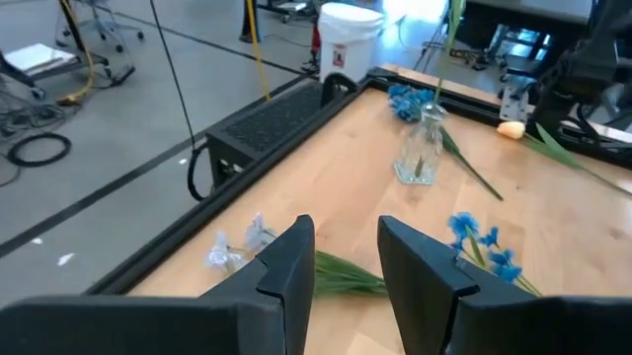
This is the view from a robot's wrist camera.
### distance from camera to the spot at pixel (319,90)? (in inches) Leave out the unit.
53.9

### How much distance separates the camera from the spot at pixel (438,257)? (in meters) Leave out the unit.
0.074

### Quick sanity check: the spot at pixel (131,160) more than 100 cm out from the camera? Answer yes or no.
Yes.

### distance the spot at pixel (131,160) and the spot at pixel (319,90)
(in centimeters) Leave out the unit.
121.1

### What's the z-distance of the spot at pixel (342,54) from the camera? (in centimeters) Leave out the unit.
245.4

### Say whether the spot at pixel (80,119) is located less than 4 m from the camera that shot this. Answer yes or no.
Yes.

